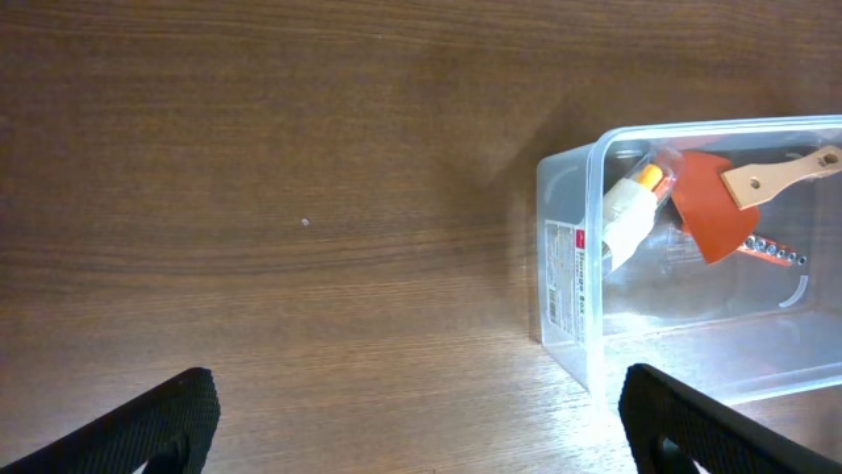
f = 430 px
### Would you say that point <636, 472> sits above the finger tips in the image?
nope

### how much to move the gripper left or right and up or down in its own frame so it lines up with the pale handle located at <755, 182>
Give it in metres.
0.282 m right, then 0.043 m down

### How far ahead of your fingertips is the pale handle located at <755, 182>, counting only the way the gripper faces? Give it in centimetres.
27.3 cm

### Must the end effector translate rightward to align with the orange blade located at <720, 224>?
yep

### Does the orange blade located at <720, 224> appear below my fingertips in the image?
nope

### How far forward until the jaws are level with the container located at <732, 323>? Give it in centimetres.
25.5 cm

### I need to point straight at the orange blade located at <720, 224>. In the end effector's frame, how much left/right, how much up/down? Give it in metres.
0.242 m right, then 0.069 m down

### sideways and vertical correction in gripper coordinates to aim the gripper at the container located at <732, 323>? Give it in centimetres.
29.4 cm right, then 17.7 cm down

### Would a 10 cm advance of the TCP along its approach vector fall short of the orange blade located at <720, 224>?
yep

